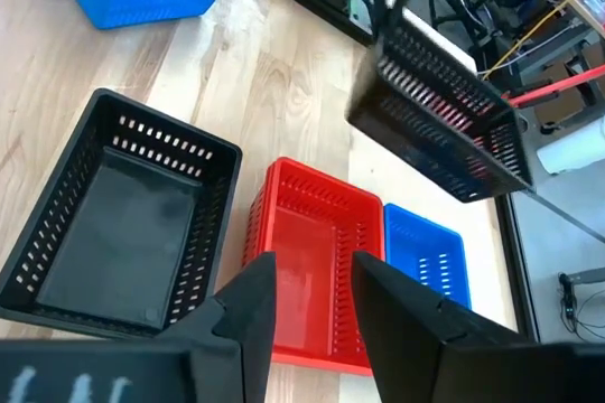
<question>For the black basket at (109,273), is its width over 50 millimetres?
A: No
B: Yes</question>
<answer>B</answer>
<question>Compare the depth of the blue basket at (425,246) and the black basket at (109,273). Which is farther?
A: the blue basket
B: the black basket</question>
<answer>A</answer>
